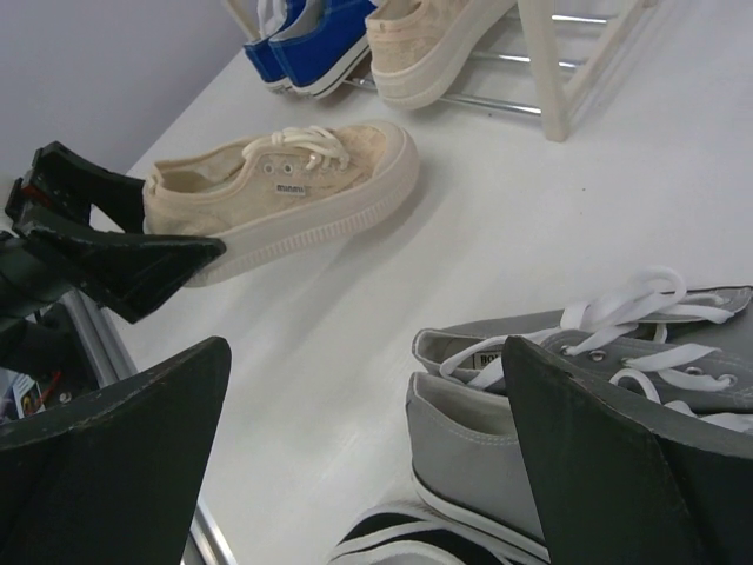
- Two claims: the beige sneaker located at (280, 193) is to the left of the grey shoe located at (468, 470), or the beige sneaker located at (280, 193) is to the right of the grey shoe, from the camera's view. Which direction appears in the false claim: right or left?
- right
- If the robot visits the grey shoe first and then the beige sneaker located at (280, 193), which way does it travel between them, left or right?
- left
